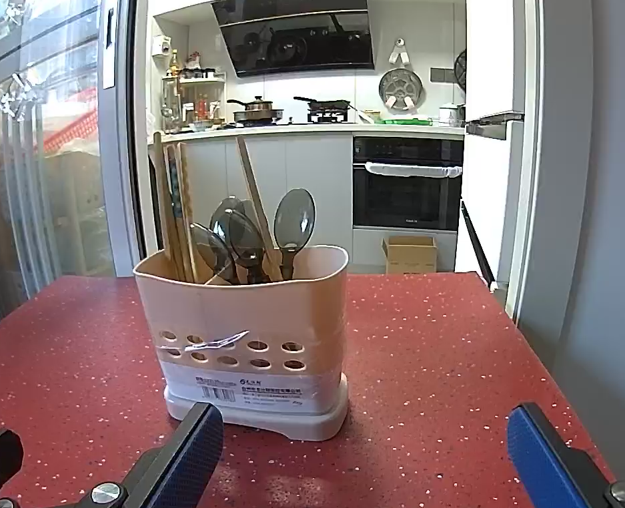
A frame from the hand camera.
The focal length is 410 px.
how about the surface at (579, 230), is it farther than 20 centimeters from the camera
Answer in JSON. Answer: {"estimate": true}
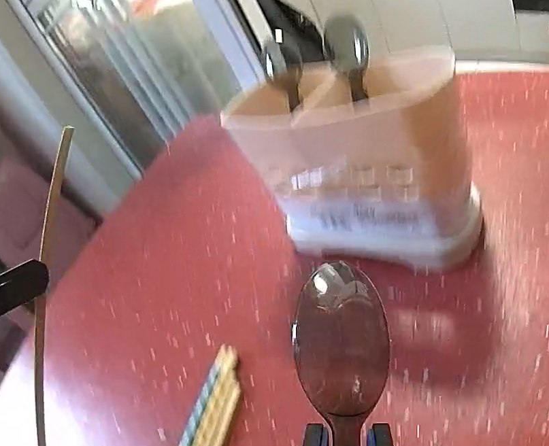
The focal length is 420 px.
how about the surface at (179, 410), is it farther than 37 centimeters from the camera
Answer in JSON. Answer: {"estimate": false}
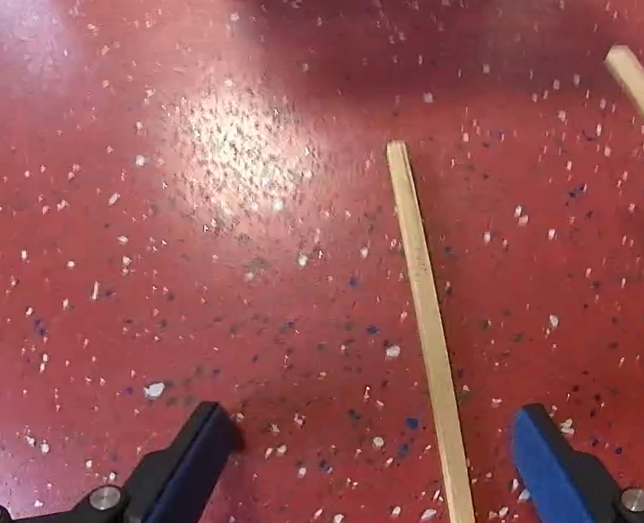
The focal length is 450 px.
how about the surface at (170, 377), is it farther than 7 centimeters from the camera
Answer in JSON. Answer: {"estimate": true}
